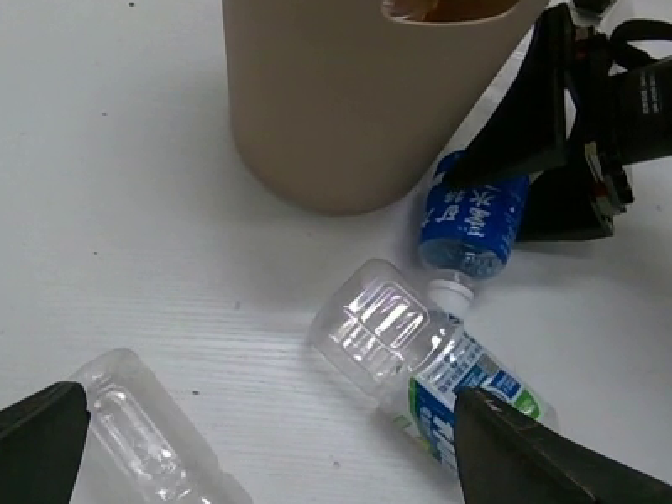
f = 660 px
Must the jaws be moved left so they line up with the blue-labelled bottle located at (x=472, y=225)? no
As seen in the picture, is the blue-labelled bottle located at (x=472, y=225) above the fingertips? yes
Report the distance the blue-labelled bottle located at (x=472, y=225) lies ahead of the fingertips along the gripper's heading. 0.235 meters
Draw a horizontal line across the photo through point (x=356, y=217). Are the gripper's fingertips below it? yes
